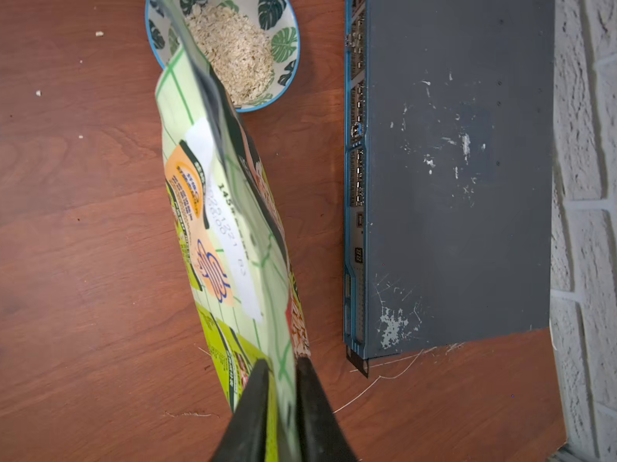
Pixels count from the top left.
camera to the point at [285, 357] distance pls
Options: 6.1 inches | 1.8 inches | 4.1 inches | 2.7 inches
2.7 inches
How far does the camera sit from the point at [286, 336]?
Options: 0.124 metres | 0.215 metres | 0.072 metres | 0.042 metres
0.072 metres
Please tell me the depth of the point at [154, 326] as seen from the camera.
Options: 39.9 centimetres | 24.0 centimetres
24.0 centimetres
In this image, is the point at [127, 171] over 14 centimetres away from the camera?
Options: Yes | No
Yes
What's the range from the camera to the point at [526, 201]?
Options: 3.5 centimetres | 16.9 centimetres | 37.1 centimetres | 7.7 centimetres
37.1 centimetres
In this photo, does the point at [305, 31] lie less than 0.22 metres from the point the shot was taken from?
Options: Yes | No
No
